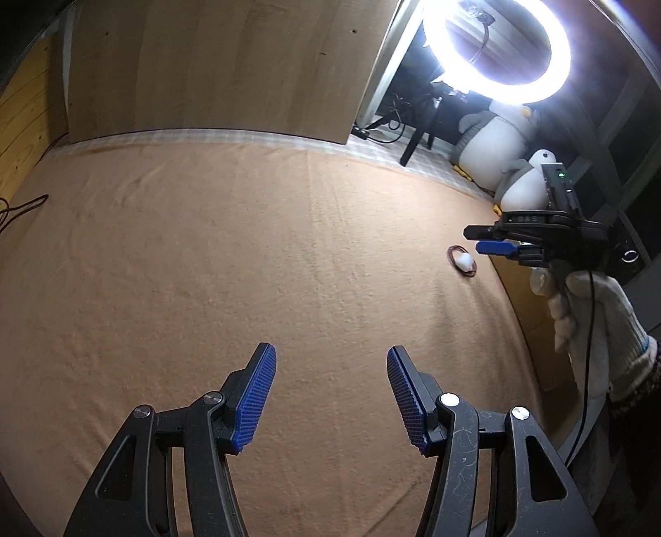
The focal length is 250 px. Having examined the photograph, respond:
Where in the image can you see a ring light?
[496, 50]

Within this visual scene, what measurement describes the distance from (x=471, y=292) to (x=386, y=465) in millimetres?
262

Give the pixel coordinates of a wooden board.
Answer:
(215, 66)

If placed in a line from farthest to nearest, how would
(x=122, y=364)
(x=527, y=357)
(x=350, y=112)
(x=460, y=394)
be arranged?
(x=350, y=112)
(x=527, y=357)
(x=460, y=394)
(x=122, y=364)

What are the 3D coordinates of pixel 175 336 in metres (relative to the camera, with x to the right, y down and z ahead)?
(-0.134, 0.047, 0.186)

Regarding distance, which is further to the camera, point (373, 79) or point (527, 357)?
point (373, 79)

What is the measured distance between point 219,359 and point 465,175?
2.231 ft

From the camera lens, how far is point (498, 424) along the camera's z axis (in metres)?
0.063

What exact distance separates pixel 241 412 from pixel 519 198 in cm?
65.4

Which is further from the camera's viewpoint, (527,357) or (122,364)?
(527,357)

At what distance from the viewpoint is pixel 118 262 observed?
196mm

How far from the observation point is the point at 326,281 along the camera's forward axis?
0.264 meters

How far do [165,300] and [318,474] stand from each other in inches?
7.98

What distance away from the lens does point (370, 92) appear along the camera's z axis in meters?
0.439

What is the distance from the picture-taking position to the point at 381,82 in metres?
0.411

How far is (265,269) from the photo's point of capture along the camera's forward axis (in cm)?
24.9

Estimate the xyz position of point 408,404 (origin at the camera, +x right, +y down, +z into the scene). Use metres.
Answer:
(0.028, 0.045, 0.082)

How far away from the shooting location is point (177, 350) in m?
0.181

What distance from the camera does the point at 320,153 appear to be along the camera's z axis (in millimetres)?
394
